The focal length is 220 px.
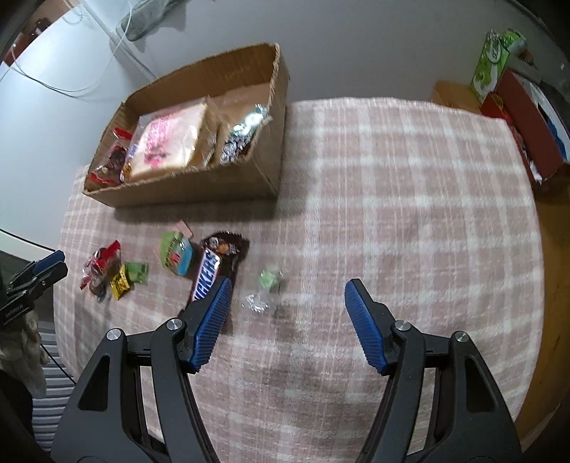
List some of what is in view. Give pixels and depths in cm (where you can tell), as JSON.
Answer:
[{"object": "red box", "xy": [527, 125]}, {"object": "pink checked cloth", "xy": [392, 214], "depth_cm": 16.0}, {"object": "green carton", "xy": [493, 61]}, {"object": "pink-labelled bread pack", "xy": [167, 142], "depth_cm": 18.9}, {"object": "green round snack", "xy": [175, 255], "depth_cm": 17.3}, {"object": "cardboard box", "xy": [221, 185], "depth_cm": 16.4}]

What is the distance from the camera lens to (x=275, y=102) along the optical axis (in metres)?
0.15

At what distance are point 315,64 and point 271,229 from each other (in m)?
0.60

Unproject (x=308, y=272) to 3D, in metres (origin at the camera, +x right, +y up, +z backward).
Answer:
(0.017, -0.036, -0.163)

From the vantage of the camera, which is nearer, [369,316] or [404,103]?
[369,316]

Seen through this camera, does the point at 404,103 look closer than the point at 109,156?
Yes

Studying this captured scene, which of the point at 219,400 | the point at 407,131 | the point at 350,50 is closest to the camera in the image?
the point at 219,400

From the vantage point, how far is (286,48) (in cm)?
47.4

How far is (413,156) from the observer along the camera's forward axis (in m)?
0.17

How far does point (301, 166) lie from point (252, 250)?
0.09m

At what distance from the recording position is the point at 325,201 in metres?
0.18

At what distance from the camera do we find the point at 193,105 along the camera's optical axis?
192 mm

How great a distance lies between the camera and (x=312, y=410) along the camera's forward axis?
125 mm

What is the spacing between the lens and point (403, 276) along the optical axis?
0.14m

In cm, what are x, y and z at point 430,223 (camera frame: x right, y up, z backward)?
(11.7, 0.1, -15.0)

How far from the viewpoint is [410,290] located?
0.14m

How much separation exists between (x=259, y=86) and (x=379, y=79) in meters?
0.54

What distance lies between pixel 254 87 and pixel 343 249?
21.5 centimetres
